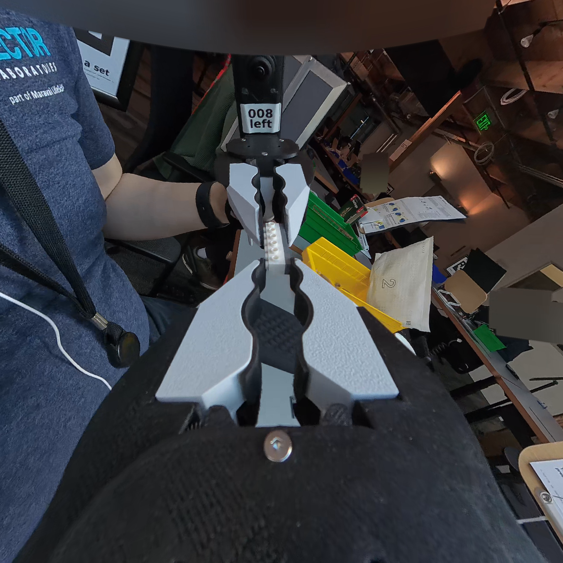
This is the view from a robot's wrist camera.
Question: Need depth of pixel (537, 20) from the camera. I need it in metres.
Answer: Approx. 2.971 metres.

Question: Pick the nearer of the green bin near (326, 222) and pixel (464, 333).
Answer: The green bin near (326, 222).

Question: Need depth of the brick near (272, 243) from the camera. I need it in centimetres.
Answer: Approx. 14.6 centimetres.

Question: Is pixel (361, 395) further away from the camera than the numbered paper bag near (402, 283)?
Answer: No.

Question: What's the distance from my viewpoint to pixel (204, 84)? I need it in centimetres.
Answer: Approx. 331.9 centimetres.

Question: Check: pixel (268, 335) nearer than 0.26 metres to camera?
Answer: No.

